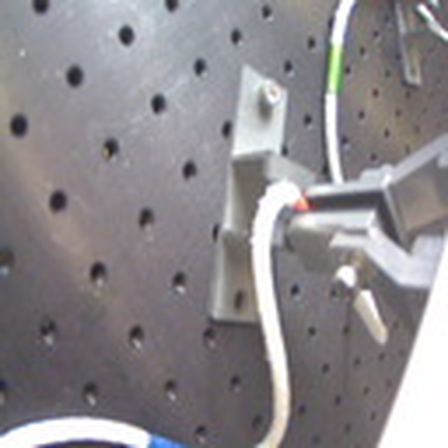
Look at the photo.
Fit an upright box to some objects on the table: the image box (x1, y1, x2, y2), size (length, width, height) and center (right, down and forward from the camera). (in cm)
1. gray metal bracket: [210, 66, 315, 322], [8.4, 2.8, 2.7], [1.8, -0.8, 15.4] cm

